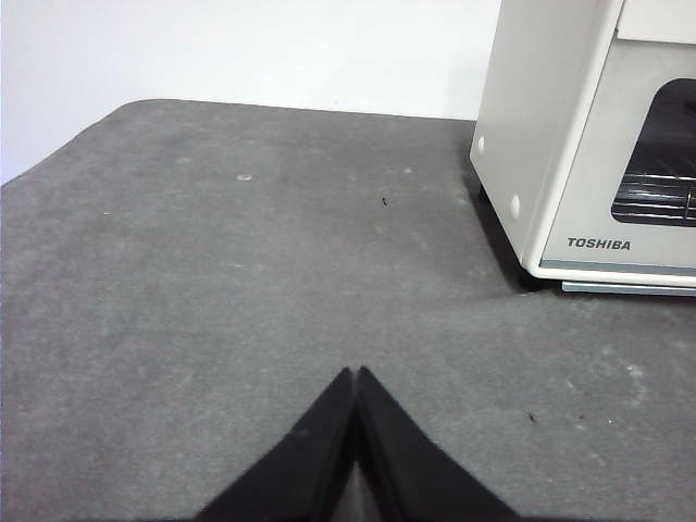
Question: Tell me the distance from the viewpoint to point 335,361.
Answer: The camera is 11.6 inches from point 335,361.

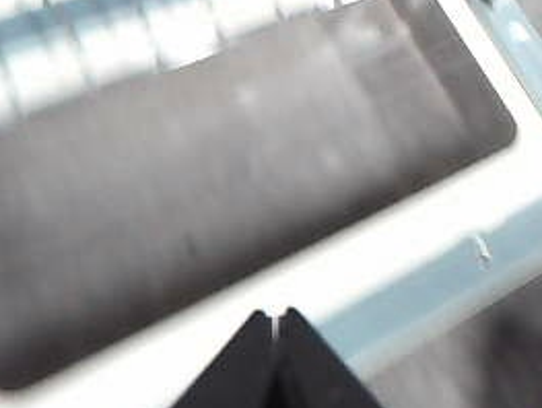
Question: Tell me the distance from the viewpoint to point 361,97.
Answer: The camera is 16.0 inches from point 361,97.

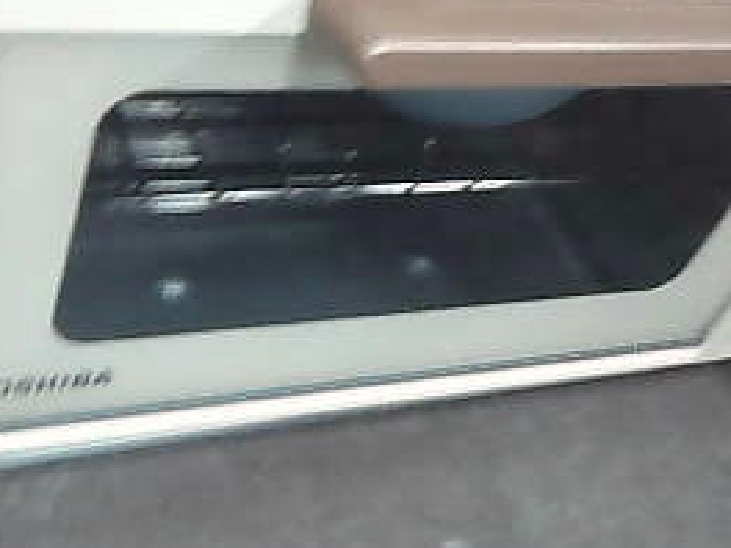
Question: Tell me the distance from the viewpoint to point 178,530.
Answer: The camera is 15.6 inches from point 178,530.

